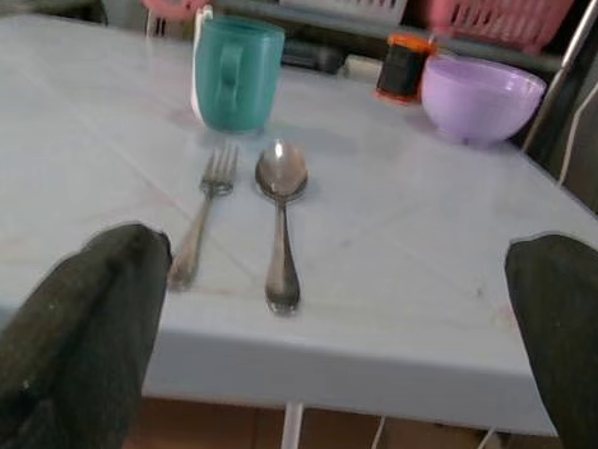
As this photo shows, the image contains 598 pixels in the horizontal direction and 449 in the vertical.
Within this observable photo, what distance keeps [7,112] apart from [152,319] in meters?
0.412

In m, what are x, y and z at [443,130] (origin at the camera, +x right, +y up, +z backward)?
(0.174, 0.114, -0.618)

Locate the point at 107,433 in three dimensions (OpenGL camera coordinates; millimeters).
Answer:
(-27, -29, -72)

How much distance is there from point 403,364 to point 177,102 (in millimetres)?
388

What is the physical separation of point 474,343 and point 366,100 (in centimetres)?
49.8

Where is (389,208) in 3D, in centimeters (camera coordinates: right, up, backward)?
(6.9, 1.3, -39.4)

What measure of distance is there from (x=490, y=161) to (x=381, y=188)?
0.196 m

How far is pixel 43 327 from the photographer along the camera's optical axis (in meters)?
0.064

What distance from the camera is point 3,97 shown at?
1.501 ft

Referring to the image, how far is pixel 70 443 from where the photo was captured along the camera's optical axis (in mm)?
63

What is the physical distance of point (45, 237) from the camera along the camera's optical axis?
27.5 centimetres

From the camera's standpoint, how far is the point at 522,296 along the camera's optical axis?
0.315ft

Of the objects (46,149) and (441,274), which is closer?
(441,274)

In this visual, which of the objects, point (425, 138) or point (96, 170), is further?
point (425, 138)

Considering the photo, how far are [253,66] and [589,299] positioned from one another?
38.9 cm

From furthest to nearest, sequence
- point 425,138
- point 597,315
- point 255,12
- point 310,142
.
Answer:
point 255,12 → point 425,138 → point 310,142 → point 597,315

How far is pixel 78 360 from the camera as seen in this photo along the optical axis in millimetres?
64

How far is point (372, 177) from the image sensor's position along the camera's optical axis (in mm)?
446

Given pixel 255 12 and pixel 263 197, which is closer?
pixel 263 197

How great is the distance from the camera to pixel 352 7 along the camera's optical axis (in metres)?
0.839

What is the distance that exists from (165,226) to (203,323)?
91 millimetres

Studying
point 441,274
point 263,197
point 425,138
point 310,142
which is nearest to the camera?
point 441,274

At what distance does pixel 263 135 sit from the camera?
490 mm
